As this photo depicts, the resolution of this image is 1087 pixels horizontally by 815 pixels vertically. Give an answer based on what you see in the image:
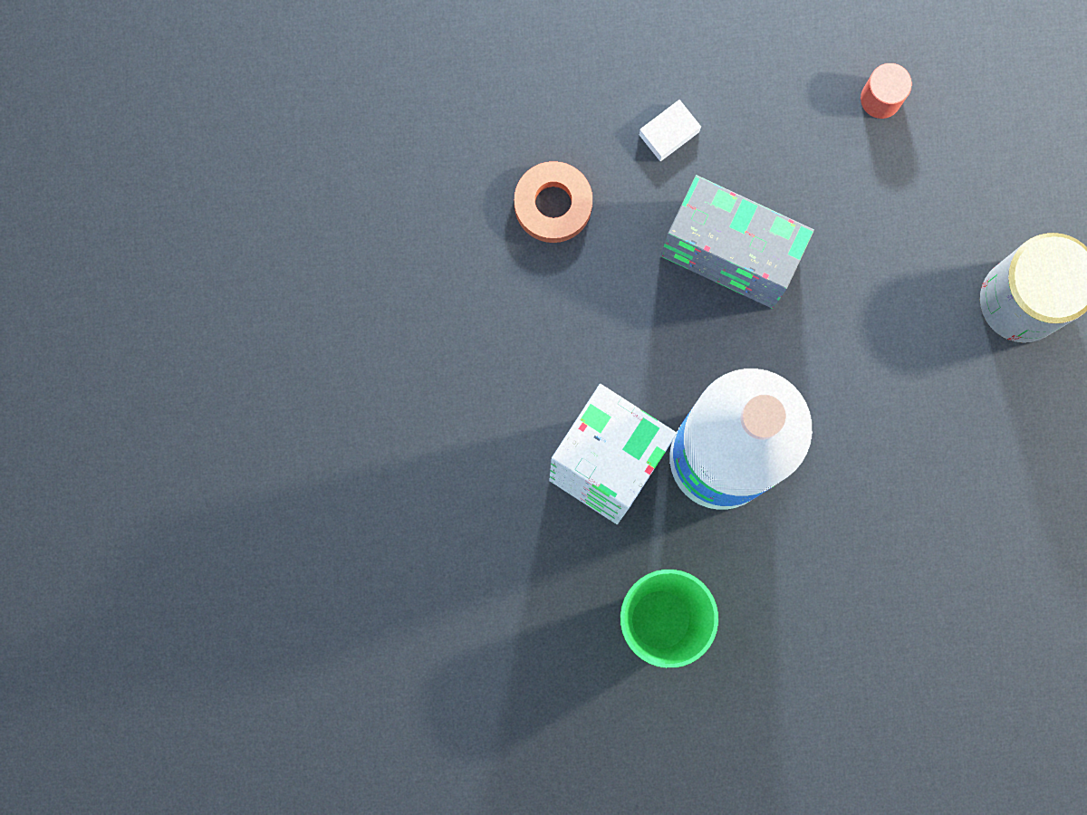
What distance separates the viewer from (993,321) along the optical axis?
5.374ft

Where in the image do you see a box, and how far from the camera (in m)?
[735, 242], 1.571 m

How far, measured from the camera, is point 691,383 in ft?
5.423

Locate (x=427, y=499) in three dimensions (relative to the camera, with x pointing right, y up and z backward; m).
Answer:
(-0.099, -0.078, -1.640)

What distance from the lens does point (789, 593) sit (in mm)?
1632

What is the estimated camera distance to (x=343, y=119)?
1.679 m

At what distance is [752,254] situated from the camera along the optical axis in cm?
157.0

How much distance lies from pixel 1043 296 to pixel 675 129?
0.343m

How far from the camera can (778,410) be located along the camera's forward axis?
1337mm

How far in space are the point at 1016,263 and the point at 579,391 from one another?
0.378 metres

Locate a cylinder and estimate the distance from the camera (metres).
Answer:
(886, 91), 1.636 metres

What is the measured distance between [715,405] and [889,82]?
0.403m

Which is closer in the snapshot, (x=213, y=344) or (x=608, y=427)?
(x=608, y=427)

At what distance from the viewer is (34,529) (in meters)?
1.635

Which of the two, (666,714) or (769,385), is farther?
(666,714)

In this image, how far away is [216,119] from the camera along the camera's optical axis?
1679 millimetres

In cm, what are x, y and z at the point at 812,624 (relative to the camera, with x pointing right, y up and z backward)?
(22.6, -18.3, -162.9)

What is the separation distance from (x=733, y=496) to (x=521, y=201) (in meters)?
0.334
